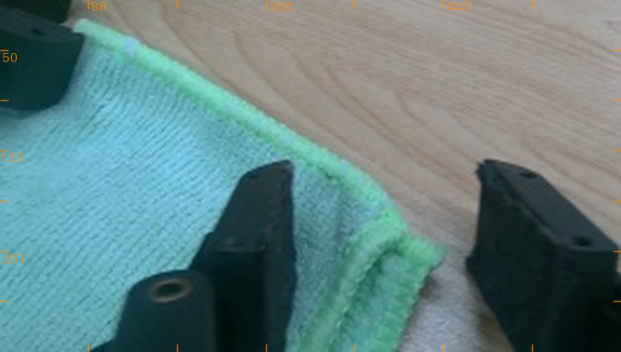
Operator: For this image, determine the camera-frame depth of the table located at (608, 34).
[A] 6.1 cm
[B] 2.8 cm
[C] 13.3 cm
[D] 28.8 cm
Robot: [C] 13.3 cm
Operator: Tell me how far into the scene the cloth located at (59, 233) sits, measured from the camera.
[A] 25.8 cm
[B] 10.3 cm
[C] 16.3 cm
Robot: [B] 10.3 cm
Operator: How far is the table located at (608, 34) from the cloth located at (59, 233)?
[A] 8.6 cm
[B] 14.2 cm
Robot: [B] 14.2 cm
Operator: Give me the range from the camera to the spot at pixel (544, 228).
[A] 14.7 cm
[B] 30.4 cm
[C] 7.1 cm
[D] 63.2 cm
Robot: [C] 7.1 cm
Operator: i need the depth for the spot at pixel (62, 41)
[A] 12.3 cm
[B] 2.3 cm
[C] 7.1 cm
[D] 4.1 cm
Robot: [A] 12.3 cm
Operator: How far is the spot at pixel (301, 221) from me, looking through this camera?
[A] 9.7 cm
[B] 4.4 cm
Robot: [A] 9.7 cm
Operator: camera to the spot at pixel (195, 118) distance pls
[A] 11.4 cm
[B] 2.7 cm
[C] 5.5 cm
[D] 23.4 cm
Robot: [A] 11.4 cm
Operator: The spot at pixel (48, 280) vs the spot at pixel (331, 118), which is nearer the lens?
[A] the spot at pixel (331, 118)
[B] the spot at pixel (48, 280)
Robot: [B] the spot at pixel (48, 280)
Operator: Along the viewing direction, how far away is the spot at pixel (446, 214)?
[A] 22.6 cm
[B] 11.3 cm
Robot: [B] 11.3 cm
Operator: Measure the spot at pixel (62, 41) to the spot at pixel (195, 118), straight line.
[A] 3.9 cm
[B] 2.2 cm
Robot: [A] 3.9 cm
